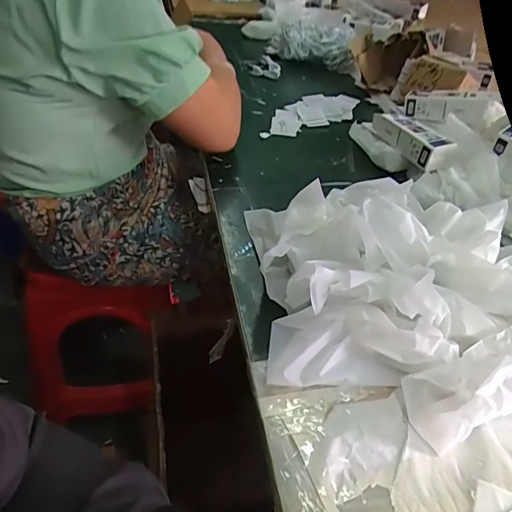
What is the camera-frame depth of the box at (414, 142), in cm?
73.5
